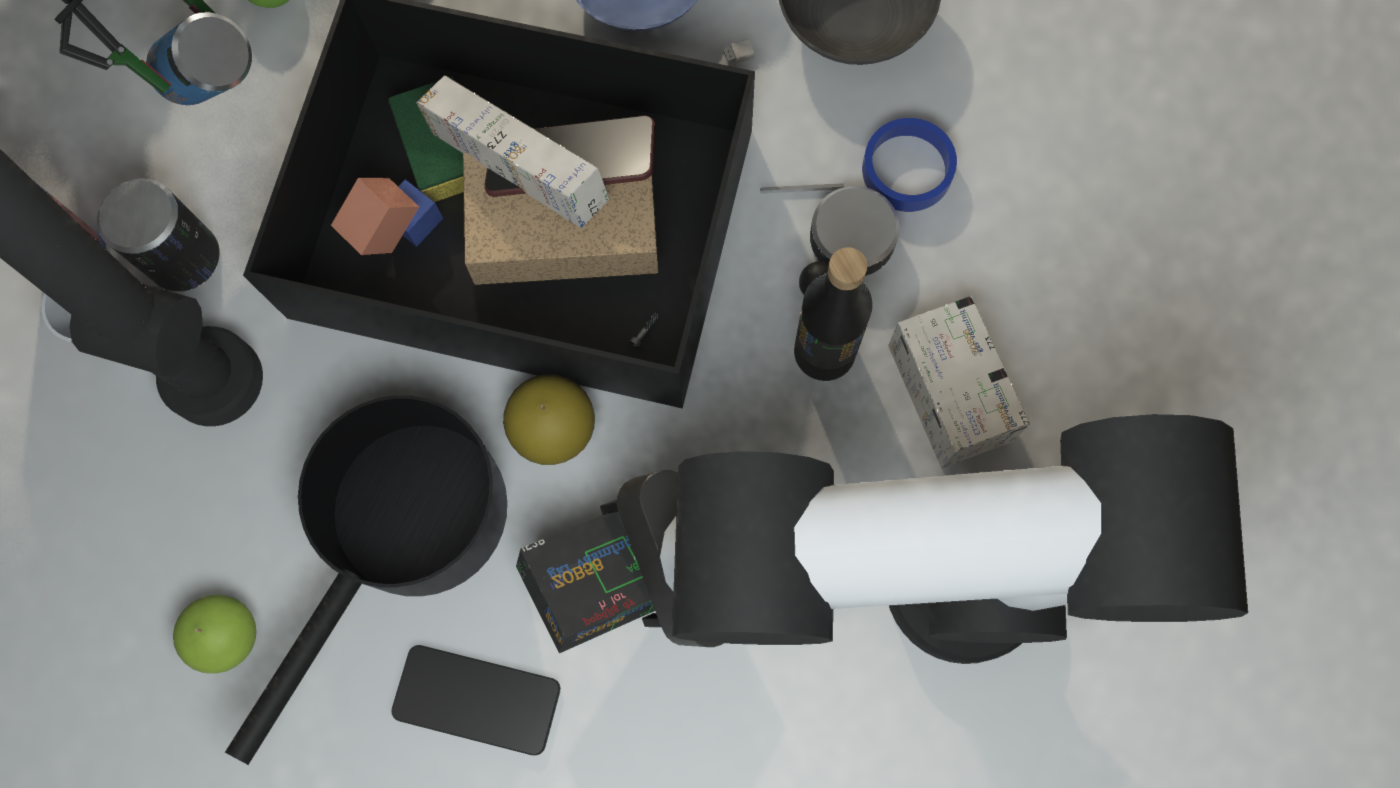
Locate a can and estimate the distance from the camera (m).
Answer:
(855, 226), 1.223 m

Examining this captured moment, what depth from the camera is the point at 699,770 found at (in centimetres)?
112.6

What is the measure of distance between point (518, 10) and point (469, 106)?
229 millimetres

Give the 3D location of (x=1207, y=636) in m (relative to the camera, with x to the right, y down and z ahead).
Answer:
(0.461, 0.220, 1.150)

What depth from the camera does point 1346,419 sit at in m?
1.20

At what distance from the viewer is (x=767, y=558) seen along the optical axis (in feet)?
2.66

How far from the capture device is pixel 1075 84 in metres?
1.30

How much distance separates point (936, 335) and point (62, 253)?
28.17 inches

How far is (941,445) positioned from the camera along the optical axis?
1163 millimetres

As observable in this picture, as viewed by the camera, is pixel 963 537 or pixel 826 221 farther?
pixel 826 221

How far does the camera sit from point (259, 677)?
1153 mm

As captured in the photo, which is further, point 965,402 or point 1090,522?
point 965,402

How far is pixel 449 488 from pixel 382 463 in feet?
0.23

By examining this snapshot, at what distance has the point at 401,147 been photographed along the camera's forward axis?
1287 millimetres

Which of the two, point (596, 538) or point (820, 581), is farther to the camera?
point (596, 538)

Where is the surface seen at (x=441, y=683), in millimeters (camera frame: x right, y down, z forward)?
(-233, 261, 1141)

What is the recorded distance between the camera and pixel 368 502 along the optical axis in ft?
3.90

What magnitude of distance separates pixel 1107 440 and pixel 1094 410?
0.43 meters

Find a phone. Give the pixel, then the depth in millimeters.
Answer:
(476,700), 1137 millimeters
